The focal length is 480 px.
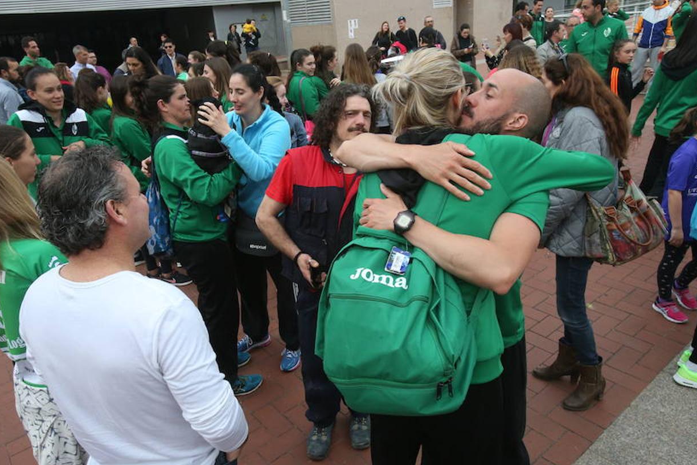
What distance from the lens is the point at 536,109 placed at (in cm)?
161

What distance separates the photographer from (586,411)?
301cm

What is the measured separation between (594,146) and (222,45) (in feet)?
23.1

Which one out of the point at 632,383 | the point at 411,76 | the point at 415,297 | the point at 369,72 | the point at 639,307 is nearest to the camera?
the point at 415,297

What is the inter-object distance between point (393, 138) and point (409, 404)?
894 millimetres

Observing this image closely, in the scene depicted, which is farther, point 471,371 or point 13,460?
point 13,460

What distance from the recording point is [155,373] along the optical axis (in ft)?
4.43

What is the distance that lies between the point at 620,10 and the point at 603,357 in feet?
31.5

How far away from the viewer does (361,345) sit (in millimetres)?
1361

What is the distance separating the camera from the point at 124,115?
14.4 feet

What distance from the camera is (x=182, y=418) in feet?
4.93

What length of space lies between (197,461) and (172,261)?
400 cm

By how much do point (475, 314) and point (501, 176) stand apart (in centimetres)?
43

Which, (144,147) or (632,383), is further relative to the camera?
(144,147)

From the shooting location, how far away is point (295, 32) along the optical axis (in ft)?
63.4

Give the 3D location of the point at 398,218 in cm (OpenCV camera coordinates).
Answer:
(15, -4, 146)

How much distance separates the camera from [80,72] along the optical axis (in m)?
5.49

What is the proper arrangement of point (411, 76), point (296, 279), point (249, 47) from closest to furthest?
point (411, 76)
point (296, 279)
point (249, 47)

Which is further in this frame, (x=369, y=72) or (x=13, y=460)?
(x=369, y=72)

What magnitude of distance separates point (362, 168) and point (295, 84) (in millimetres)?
4887

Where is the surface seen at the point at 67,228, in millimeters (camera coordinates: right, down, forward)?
(-814, -11, 1376)

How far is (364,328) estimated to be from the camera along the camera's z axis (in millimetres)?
1347

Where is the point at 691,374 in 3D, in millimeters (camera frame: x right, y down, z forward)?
(2165, 895, 3122)
